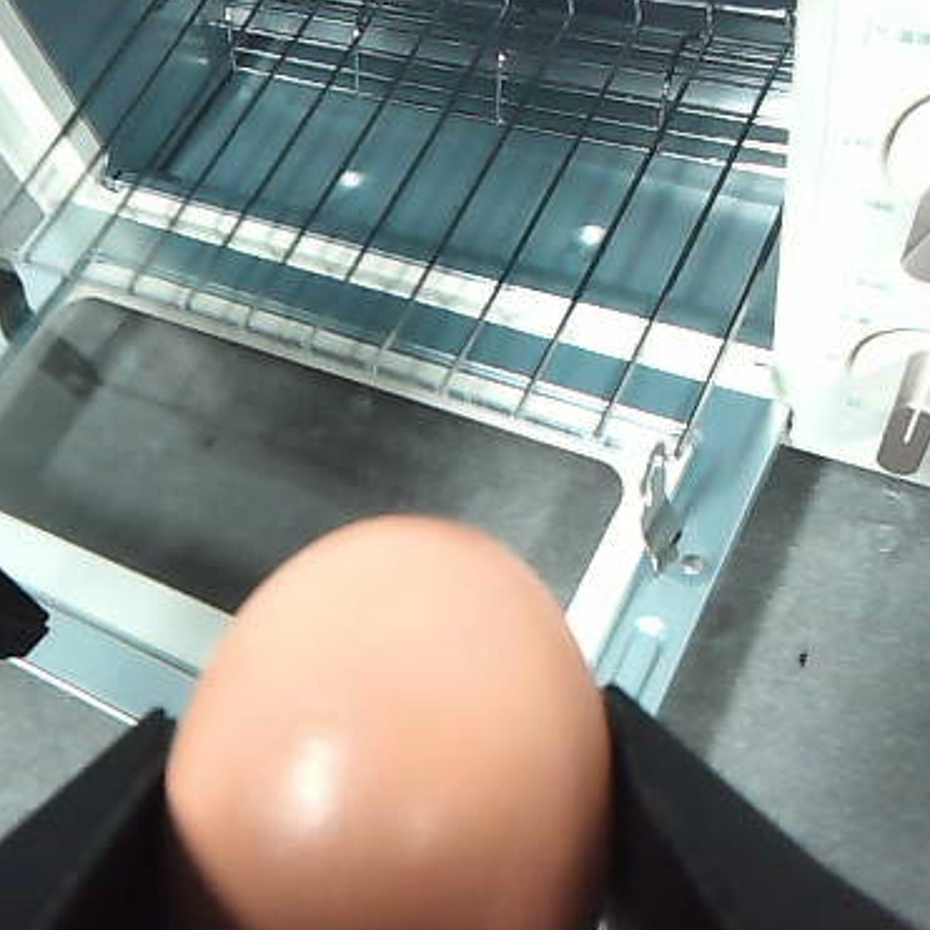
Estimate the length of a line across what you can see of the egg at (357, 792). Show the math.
Actual size ≈ 3.9 cm
Opposite edges: (166, 792), (607, 792)
Size in pixels = 607 − 166 = 441 px
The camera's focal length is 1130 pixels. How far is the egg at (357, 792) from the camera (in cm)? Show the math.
Depth = focal length × actual size ÷ size in pixels = 1130 × 3.9 ÷ 441 = 10.0 cm
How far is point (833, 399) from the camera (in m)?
0.30
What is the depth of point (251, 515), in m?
0.40
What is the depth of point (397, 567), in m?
0.11
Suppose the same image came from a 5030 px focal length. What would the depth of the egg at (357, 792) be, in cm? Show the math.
Depth = focal length × actual size ÷ size in pixels = 5030 × 3.9 ÷ 441 = 44.5 cm
